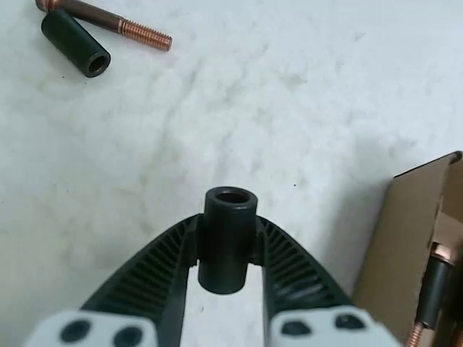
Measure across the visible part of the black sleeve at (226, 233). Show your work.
True size ≈ 4.1 cm
Opposite edges: (225, 294), (228, 187)
Size in pixels = √((228 − 225)² + (294 − 187)²) = 107 px
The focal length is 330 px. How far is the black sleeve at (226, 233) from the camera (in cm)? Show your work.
Depth = focal length × true size / size in pixels = 330 × 4.1 / 107 = 12.6 cm
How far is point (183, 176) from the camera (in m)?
0.18
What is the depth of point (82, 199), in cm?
16.4
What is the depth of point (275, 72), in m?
0.21
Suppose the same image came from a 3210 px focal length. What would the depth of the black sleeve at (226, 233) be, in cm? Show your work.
Depth = focal length × true size / size in pixels = 3210 × 4.1 / 107 = 123.0 cm
